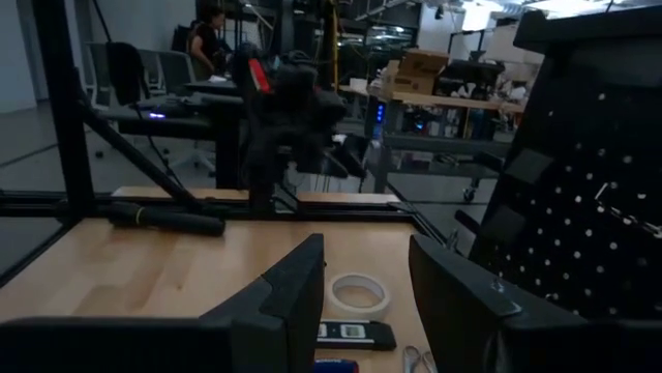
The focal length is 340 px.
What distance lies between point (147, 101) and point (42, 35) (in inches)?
28.90

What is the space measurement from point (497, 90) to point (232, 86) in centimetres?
201.3

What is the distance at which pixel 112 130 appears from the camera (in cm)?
65.7

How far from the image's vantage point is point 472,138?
2606 millimetres

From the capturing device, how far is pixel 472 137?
2721 mm

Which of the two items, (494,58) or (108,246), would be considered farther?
(494,58)

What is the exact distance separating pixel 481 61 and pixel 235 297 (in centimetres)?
271.1

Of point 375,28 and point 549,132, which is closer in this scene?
point 549,132

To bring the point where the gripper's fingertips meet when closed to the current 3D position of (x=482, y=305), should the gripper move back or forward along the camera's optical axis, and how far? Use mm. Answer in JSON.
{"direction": "back", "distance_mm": 46}

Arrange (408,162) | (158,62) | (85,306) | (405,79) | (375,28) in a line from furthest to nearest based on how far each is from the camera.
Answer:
1. (375,28)
2. (158,62)
3. (408,162)
4. (405,79)
5. (85,306)

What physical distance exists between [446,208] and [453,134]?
0.679m

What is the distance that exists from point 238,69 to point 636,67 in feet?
2.163

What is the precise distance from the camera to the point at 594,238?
0.405 metres

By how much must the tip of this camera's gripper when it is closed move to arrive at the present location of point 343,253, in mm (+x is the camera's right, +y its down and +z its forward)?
(10, 108, 552)

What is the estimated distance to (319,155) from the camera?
49.1 cm

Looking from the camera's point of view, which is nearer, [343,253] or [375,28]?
[343,253]

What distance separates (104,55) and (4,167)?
131.5 centimetres

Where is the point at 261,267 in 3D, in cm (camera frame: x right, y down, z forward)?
(-12.5, 13.7, 58.6)

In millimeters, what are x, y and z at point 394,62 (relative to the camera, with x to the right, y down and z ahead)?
(411, -844, 2263)

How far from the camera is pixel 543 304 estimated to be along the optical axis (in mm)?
63

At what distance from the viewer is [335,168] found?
1.597 feet

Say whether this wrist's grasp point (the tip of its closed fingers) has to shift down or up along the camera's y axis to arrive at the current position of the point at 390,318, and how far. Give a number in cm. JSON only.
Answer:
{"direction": "down", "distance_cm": 17.3}

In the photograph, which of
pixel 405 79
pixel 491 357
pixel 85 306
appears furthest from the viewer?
pixel 405 79

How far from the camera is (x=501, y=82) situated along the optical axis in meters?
2.446

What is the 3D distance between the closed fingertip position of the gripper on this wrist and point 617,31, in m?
0.380

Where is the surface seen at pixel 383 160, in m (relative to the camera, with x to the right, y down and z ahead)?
(0.360, -0.207, 2.450)

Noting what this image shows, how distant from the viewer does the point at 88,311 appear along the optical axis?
0.448m
